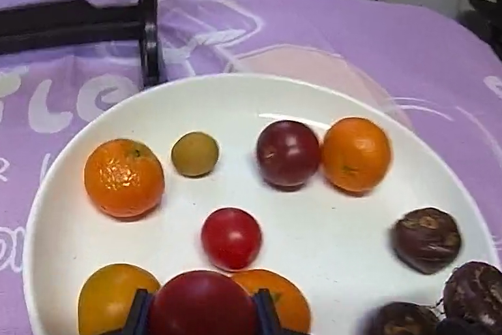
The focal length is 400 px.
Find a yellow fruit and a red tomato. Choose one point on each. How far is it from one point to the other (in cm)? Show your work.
Yellow fruit: at (107, 296), depth ≈ 15.3 cm
Red tomato: at (230, 234), depth ≈ 18.8 cm
Offset across the image ≈ 5.6 cm
Depth offset = 18.8 - 15.3 = 3.5 cm
Straight-line distance = √(offset across the image² + depth offset²) = √(5.6² + 3.5²) = 6.6 cm
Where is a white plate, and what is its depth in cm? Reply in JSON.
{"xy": [324, 237], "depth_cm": 22.4}
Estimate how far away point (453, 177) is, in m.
0.223
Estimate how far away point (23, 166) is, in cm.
23.5
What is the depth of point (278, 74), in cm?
30.3
